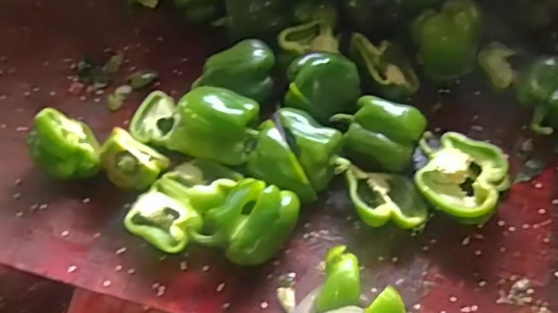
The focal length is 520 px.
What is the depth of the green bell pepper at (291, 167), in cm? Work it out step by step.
Edges: (258, 134), (334, 173)
Real span ≈ 9.3 cm
Span in the image = √((334 − 258)² + (173 − 134)²) = 85 px
Distance from the camera = focal length × real span ÷ span in the image = 520 × 9.3 ÷ 85 = 56.9 cm
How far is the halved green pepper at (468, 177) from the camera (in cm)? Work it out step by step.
Edges: (413, 178), (509, 178)
Real span ≈ 10.1 cm
Span in the image = 509 − 413 = 96 px
Distance from the camera = focal length × real span ÷ span in the image = 520 × 10.1 ÷ 96 = 54.7 cm
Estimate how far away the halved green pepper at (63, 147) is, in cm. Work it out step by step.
Edges: (27, 143), (98, 143)
Real span ≈ 8.1 cm
Span in the image = 98 − 27 = 71 px
Distance from the camera = focal length × real span ÷ span in the image = 520 × 8.1 ÷ 71 = 59.3 cm
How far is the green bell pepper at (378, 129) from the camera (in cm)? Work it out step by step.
Edges: (330, 121), (427, 121)
Real span ≈ 11.2 cm
Span in the image = 427 − 330 = 97 px
Distance from the camera = focal length × real span ÷ span in the image = 520 × 11.2 ÷ 97 = 60.0 cm
